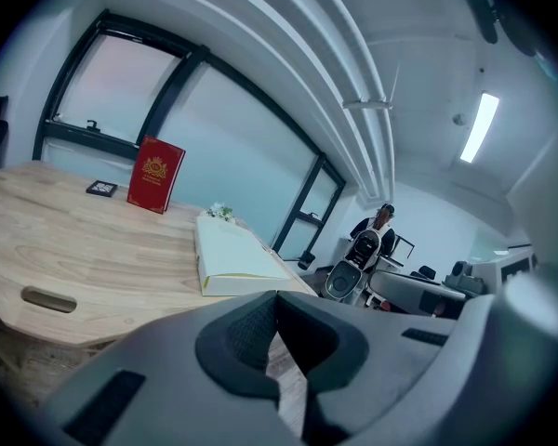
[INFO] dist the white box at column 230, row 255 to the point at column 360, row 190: 2.59 metres
